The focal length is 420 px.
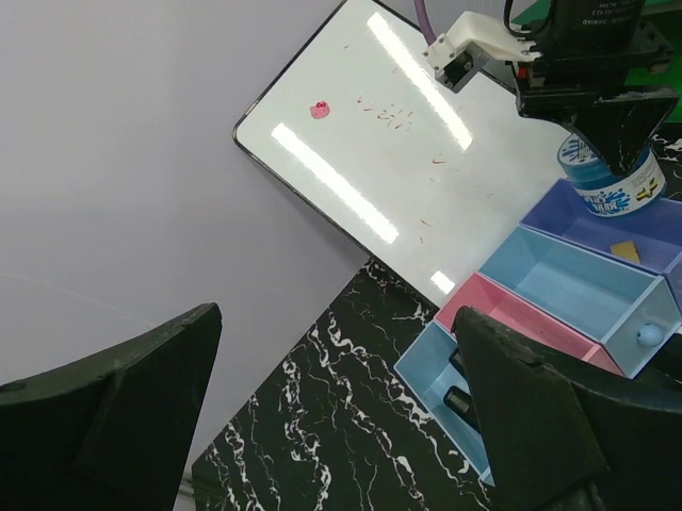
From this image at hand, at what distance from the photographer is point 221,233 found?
65.7 cm

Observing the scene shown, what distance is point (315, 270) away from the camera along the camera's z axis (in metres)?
0.744

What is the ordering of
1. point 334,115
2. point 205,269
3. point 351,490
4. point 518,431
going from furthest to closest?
point 205,269 > point 334,115 > point 351,490 > point 518,431

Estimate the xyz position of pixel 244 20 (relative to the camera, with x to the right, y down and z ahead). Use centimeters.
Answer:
(-13.7, -33.5, 57.7)

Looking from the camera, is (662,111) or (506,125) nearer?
(662,111)

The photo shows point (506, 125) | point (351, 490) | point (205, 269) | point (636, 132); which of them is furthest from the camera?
point (205, 269)

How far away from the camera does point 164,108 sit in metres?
0.571

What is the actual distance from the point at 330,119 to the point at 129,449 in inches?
22.16

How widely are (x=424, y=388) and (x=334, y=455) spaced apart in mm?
167

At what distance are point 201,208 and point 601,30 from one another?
53.4 centimetres

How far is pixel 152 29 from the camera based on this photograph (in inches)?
21.10

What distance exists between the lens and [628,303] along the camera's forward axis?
0.413 meters

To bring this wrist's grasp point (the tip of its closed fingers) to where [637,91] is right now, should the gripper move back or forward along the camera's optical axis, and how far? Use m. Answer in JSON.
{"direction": "forward", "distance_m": 0.135}

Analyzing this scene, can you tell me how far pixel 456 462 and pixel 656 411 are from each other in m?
0.443

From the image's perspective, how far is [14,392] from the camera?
0.069 meters

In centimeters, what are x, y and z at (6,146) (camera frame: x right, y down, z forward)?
(-41.7, -14.1, 51.1)

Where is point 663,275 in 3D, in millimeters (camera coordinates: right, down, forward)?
(267, 13, 342)

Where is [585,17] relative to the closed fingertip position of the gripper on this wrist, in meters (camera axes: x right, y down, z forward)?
(0.160, -0.177, 0.118)

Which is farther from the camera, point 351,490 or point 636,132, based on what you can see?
point 351,490

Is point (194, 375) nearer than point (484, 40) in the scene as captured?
Yes

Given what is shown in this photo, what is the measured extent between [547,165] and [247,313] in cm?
51.5

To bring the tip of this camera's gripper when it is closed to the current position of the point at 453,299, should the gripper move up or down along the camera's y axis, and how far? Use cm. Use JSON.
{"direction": "down", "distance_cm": 2.7}

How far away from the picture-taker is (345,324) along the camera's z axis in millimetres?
709

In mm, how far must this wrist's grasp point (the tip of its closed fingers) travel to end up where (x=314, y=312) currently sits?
629

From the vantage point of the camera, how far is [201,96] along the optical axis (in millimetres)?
585

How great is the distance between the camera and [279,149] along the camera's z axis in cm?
60.1

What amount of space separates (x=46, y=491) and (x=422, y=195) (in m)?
0.533
